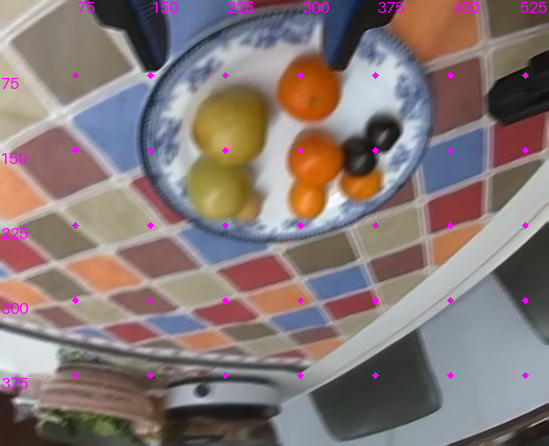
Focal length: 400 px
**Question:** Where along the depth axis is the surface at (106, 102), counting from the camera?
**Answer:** 24.5 centimeters

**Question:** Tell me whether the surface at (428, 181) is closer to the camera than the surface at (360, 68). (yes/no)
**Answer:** No

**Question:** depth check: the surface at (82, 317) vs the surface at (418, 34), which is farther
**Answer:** The surface at (82, 317)

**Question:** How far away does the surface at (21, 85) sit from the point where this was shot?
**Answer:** 22.2 centimeters

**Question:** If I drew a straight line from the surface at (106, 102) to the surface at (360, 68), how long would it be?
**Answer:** 17.5 centimeters

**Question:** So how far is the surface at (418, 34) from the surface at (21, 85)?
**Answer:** 27.7 centimeters

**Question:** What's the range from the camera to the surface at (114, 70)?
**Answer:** 22.7 centimeters

